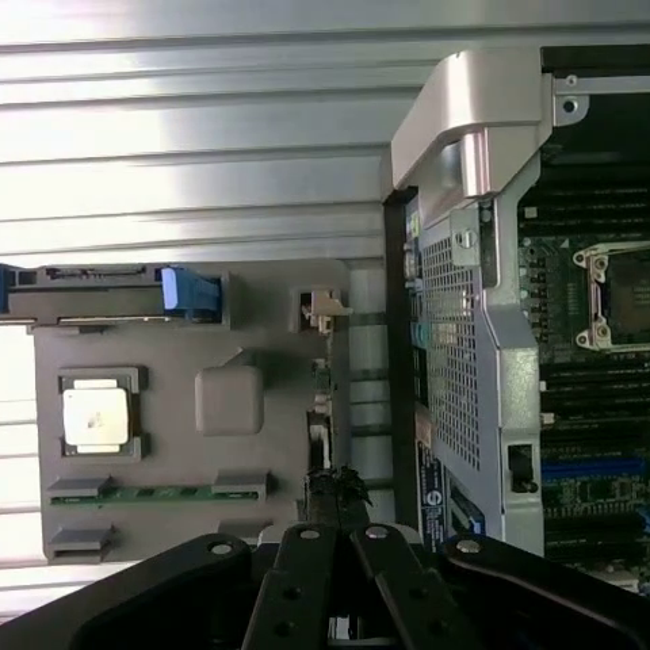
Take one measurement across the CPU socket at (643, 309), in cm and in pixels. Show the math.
Physical size: about 7.3 cm
Edges: (642, 242), (645, 349)
Size in pixels = sqrt((645 - 642)^2 + (349 - 242)^2) = 107 px
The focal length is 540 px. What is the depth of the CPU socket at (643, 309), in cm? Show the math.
Distance from the camera = focal length * physical size / size in pixels = 540 * 7.3 / 107 = 36.8 cm
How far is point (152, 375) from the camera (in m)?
0.370
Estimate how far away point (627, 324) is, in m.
0.364
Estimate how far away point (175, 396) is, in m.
0.371
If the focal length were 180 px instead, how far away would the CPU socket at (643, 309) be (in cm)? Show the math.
Distance from the camera = focal length * physical size / size in pixels = 180 * 7.3 / 107 = 12.3 cm
